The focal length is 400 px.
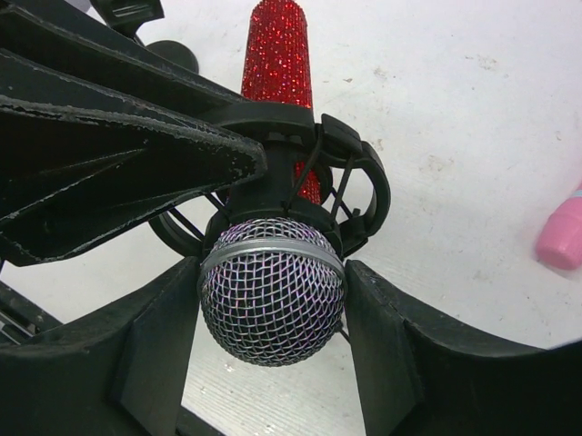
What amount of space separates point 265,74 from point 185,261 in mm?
103

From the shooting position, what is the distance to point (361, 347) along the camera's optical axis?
117 millimetres

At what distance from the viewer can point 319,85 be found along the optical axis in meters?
0.496

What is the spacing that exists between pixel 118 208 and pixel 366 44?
45.9 centimetres

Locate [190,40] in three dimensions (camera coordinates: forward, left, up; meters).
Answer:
(0.559, 0.144, 0.255)

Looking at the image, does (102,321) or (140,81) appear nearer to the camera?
(102,321)

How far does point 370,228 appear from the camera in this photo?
172 mm

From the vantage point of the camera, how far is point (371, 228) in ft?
0.565

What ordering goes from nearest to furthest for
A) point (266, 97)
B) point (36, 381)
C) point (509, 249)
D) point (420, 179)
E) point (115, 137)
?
point (36, 381), point (115, 137), point (266, 97), point (509, 249), point (420, 179)

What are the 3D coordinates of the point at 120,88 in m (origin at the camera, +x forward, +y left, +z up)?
(0.115, 0.051, 0.039)

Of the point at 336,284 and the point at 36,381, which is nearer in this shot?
the point at 36,381

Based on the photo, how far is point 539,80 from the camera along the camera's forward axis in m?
0.444

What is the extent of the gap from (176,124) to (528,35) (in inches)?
19.94

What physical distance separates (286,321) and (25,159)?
8.7cm

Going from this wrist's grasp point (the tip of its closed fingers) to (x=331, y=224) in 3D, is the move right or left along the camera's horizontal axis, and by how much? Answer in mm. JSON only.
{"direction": "right", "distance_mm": 21}

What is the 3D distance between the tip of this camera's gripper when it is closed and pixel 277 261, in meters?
0.033

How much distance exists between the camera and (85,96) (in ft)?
0.319

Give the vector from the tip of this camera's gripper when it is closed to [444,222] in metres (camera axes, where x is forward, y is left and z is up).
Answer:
(0.266, -0.167, 0.013)

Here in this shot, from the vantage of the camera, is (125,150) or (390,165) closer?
(125,150)

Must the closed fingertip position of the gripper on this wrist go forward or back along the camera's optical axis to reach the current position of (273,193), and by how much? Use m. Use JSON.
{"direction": "back", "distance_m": 0.020}

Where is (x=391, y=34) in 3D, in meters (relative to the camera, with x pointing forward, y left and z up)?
(0.499, -0.127, 0.231)

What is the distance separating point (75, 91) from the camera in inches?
3.80

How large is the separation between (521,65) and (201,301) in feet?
1.579

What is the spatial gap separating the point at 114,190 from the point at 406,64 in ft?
1.467

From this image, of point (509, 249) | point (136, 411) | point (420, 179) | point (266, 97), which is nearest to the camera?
point (136, 411)

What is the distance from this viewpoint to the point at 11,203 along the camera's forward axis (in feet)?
0.360

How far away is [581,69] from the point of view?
439 millimetres
